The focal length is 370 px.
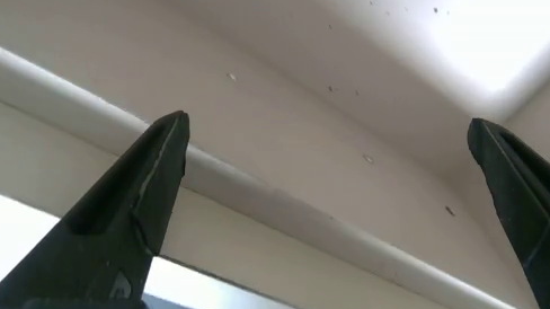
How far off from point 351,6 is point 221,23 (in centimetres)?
8.5

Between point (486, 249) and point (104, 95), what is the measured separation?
0.737ft

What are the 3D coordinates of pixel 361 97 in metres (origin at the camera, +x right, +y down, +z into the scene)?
(0.065, -0.043, 0.269)

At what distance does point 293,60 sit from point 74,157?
0.164m

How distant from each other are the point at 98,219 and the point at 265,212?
74 mm

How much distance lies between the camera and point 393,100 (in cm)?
27.1

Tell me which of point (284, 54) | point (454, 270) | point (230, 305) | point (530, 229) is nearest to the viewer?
point (530, 229)

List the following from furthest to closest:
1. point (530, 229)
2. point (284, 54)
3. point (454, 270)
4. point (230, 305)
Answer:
point (284, 54) > point (454, 270) > point (230, 305) > point (530, 229)

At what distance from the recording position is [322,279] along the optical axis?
146 millimetres

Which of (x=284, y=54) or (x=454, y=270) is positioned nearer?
(x=454, y=270)

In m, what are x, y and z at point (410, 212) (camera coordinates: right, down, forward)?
(0.076, 0.032, 0.201)

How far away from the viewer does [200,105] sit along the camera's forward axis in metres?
0.160

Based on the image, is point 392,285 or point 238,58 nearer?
point 392,285

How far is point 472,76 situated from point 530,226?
205mm

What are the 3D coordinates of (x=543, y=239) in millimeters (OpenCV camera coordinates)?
(63, 20, 82)

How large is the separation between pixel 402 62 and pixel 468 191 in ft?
0.362

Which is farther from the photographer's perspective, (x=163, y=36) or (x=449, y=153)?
(x=449, y=153)

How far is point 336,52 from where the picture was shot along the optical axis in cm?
25.0

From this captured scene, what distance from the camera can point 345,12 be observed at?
23.6 centimetres

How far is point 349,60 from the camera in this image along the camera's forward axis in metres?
0.253

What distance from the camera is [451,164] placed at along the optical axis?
0.958ft

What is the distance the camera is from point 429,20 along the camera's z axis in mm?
238

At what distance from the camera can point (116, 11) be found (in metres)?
0.180
